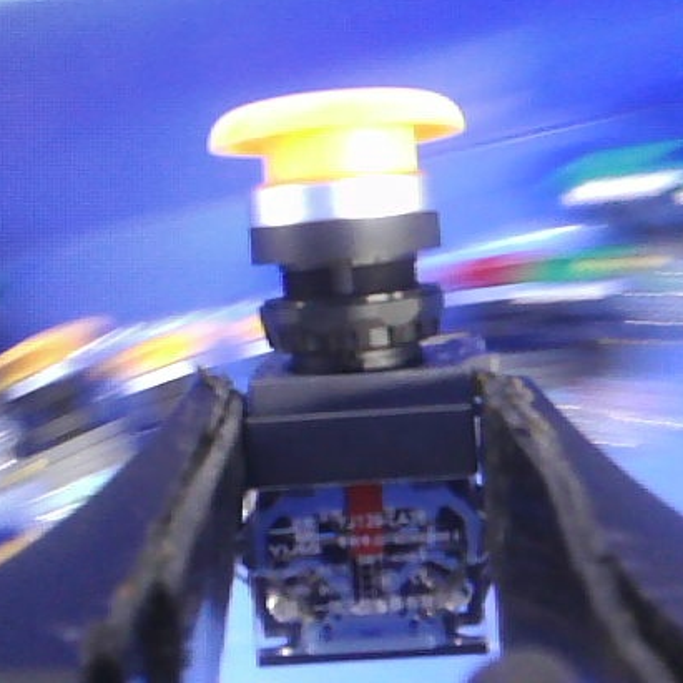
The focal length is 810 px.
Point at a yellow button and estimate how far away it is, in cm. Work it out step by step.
Location: (319, 135)
Edge pixels: (210, 146), (465, 123)
Size in pixels = √((465 − 210)² + (146 − 123)²) = 256 px
Actual size ≈ 3.9 cm
Depth = focal length × actual size ÷ size in pixels = 810 × 3.9 ÷ 256 = 12.3 cm
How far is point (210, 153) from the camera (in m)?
0.33
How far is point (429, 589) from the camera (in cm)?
11.4
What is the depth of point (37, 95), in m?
0.26
